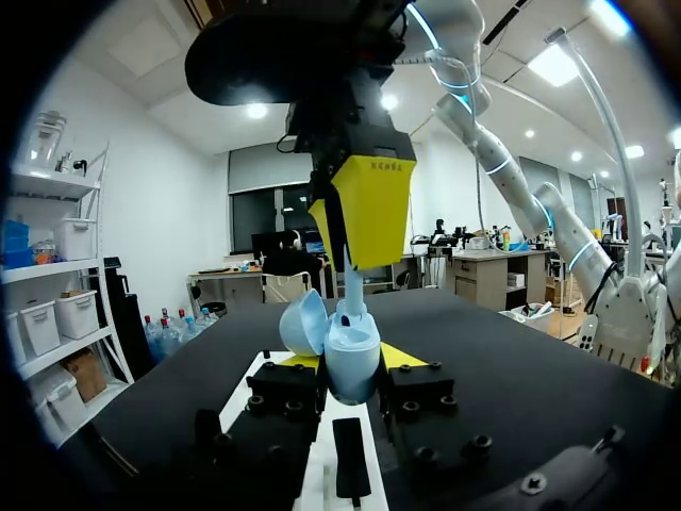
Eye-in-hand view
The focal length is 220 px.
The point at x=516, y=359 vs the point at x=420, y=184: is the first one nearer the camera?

Yes.

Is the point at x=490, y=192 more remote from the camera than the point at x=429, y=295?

Yes.

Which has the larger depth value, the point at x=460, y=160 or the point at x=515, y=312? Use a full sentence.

Between the point at x=460, y=160 and the point at x=515, y=312, the object deeper in the scene is the point at x=460, y=160.

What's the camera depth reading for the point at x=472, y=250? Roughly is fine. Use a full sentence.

From the viewpoint of this photo, the point at x=472, y=250 is 2.0 m away.

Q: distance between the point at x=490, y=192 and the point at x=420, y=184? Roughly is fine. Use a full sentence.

The Euclidean distance from the point at x=490, y=192 to the point at x=420, y=184 measures 1.1 m.

